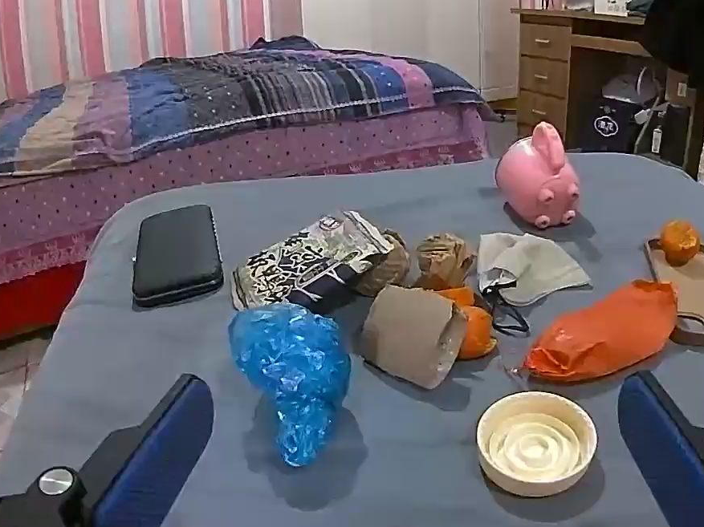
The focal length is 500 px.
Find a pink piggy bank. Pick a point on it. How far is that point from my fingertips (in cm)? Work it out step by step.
Where the fingertips would meet: at (411, 370), depth ≈ 13.1 cm
Pink piggy bank: at (535, 176), depth ≈ 46.0 cm
Forward = object depth - fingertip depth = 46.0 - 13.1 = 32.9 cm
Right of the fingertips ≈ 11.7 cm
Down from the fingertips ≈ -9.6 cm
Distance = sqrt(forward^2 + right^2 + down^2) = sqrt(32.9^2 + 11.7^2 + (-9.6)^2) = 36.2 cm
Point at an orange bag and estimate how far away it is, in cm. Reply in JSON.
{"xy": [597, 339], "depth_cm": 28.7}
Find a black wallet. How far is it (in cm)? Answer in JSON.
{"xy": [178, 256], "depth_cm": 40.6}
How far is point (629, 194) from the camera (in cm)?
55.1
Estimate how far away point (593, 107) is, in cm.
239.5
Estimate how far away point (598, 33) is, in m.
2.217
